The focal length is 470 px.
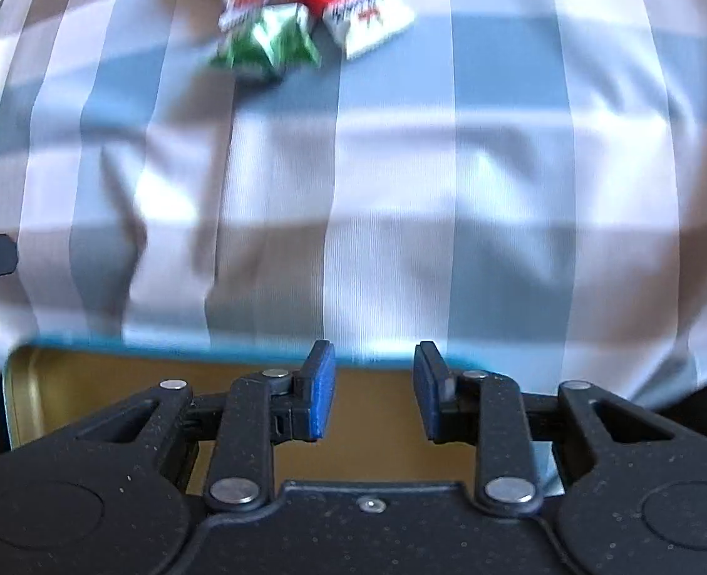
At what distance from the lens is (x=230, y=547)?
4.9cm

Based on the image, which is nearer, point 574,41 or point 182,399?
point 182,399

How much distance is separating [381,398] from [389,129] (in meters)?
0.142

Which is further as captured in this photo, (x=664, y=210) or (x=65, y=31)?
(x=65, y=31)

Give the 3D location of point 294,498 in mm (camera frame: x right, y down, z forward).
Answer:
(-8, 29, 59)

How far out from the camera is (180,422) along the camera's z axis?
8.3 cm

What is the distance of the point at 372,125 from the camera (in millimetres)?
245

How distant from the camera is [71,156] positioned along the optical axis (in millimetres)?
286

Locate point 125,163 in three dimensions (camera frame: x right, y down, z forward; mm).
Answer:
(-150, -77, 272)

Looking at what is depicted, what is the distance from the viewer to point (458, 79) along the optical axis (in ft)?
0.779

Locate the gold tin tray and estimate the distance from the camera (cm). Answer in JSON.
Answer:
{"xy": [56, 387], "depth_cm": 27.0}

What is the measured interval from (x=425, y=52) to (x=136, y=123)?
19.2cm

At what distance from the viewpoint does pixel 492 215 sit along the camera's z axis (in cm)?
23.1

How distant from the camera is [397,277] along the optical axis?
0.237 metres

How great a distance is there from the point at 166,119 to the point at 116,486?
26.7 cm

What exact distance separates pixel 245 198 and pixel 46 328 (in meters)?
0.203

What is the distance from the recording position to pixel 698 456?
0.055 m

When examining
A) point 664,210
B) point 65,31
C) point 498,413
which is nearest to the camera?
point 498,413
